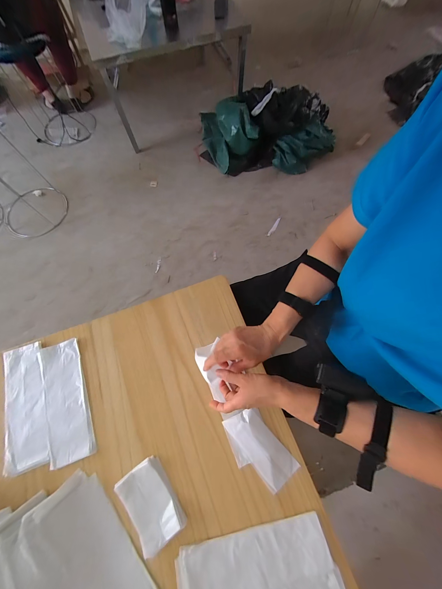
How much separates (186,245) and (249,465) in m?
0.93

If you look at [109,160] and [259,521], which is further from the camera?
[109,160]

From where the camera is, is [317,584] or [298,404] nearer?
[298,404]

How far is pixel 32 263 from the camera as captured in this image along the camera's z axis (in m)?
1.09

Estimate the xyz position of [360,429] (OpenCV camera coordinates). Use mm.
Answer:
(183, 177, 284)

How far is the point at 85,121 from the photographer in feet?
4.76

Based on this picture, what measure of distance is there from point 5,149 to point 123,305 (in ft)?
4.12

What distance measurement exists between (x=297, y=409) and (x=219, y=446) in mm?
229

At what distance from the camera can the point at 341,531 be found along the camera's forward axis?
618 mm

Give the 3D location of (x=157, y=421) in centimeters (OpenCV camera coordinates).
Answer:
(-13.8, 27.5, 46.8)

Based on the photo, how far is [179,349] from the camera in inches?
20.09

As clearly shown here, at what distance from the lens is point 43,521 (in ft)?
1.20

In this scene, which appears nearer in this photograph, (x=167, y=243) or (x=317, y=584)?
(x=317, y=584)

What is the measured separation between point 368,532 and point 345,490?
0.575ft

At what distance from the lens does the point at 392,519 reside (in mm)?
606

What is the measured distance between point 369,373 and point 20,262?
58.50 inches

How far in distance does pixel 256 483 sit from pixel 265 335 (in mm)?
299

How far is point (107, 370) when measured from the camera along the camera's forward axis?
19.62 inches

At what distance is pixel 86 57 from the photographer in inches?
56.49

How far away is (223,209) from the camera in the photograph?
3.775 feet

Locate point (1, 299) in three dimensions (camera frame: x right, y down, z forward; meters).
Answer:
(-1.053, 0.026, 1.042)

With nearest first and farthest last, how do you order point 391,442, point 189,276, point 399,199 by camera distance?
1. point 399,199
2. point 391,442
3. point 189,276

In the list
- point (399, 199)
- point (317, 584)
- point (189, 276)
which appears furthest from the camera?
point (189, 276)
